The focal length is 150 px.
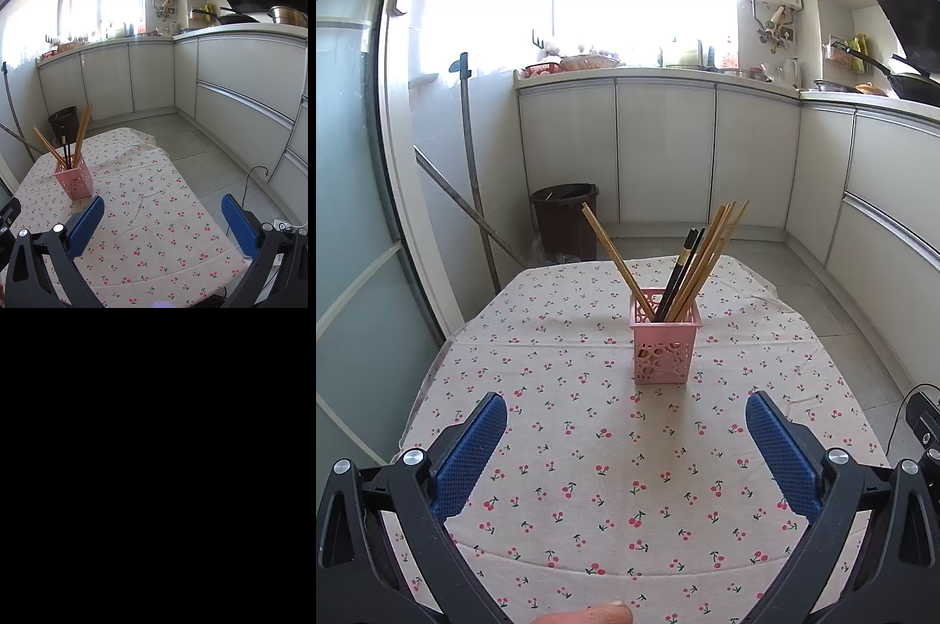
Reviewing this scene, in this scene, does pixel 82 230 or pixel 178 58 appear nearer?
pixel 82 230

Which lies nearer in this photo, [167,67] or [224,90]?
[224,90]

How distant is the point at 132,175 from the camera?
41.2 centimetres

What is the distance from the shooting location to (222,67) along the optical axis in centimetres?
62.0

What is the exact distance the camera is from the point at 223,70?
2.050ft

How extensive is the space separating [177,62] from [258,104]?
0.862 meters

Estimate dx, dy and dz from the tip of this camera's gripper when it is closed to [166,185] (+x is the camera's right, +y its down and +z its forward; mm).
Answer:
(23, 43, 242)

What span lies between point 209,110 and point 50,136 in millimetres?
1250

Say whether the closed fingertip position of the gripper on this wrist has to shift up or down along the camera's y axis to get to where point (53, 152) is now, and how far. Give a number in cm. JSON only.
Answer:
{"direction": "up", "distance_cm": 4.5}

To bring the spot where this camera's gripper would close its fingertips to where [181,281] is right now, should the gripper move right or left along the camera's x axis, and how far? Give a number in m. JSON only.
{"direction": "right", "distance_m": 0.036}

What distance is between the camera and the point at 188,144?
980mm

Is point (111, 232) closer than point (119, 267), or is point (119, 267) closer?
point (119, 267)

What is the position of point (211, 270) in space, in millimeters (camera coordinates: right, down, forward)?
(99, 211, 187)

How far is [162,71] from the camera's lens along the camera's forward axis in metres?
1.149

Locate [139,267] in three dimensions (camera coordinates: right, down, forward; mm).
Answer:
(-31, 207, 209)

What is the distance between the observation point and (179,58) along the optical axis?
3.352 feet

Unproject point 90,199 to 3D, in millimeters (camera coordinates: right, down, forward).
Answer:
(-170, 118, 348)

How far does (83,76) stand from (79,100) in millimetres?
214

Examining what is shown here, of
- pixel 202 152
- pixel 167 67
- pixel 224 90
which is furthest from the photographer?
pixel 167 67

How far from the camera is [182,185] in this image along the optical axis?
367mm

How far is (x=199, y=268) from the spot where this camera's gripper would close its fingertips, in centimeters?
19.4

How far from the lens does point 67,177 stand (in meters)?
0.300

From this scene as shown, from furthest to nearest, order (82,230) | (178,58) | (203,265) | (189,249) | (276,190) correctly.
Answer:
(178,58) > (276,190) > (189,249) > (203,265) > (82,230)

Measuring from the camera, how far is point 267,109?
1.466 ft

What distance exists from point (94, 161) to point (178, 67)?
1.054 metres

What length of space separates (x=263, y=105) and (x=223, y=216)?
504 mm

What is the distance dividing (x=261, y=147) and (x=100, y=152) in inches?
26.75
